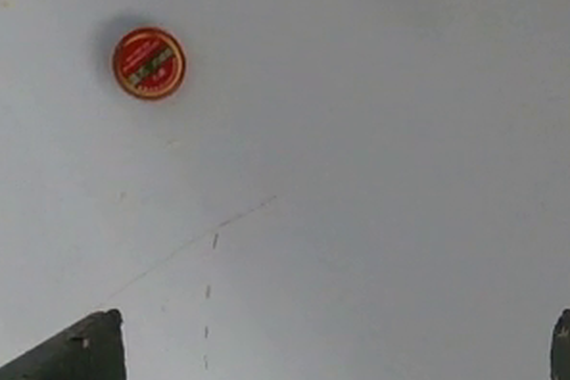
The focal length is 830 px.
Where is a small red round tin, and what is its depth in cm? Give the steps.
Pixel: (148, 62)
Edges: (112, 64), (185, 64)
Span in pixels = 185 - 112 = 73 px
Actual span ~ 2.6 cm
Depth = focal length * actual span / span in pixels = 830 * 2.6 / 73 = 29.6 cm
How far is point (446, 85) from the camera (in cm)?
32.5
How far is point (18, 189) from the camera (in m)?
0.296
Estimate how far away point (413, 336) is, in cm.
32.6
